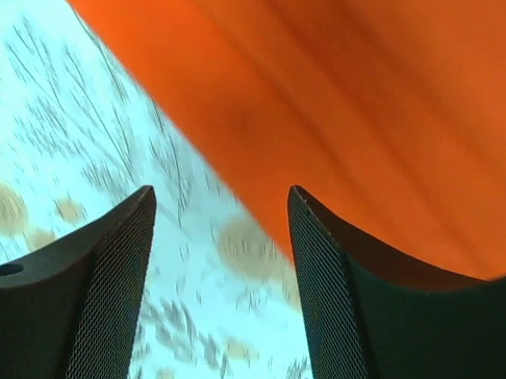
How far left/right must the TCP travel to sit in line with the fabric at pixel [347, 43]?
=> right by 5.6cm
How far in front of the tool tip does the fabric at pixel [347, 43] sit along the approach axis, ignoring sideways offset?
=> 7.0cm
